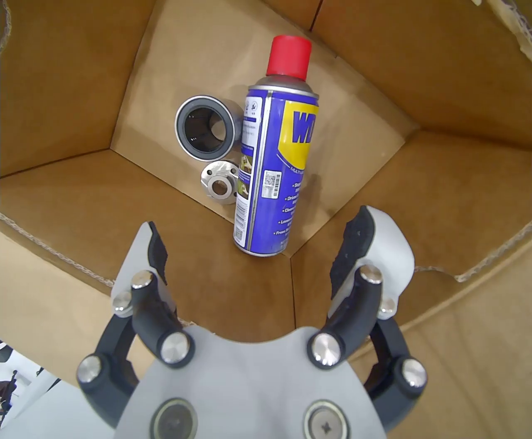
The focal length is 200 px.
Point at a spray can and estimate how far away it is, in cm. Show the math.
Pixel: (274, 167)
Opposite edges: (263, 257), (290, 35)
Apparent size = sqrt((290 - 263)**2 + (257 - 35)**2) = 224 px
Physical size ~ 19.6 cm
Distance = focal length * physical size / apparent size = 200 * 19.6 / 224 = 17.5 cm
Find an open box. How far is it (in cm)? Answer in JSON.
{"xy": [62, 198], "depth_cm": 16.1}
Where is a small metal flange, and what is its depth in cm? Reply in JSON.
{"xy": [218, 183], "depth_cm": 23.9}
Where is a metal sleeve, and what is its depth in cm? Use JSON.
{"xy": [204, 127], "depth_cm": 20.3}
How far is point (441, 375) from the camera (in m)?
0.101
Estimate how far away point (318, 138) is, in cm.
21.6
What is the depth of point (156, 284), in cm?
8.4
